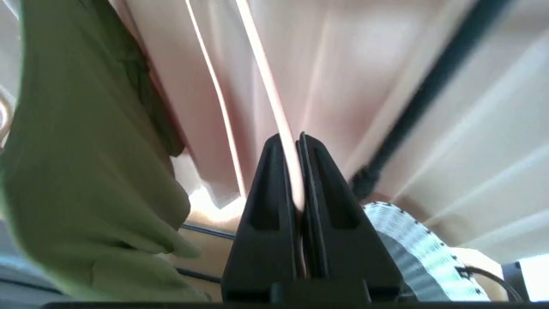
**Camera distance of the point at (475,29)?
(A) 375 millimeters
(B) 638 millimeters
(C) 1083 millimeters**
(A)

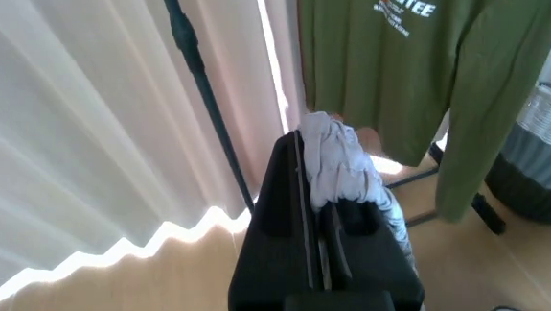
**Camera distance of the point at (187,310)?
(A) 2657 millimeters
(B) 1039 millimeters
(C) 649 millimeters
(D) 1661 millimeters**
(B)

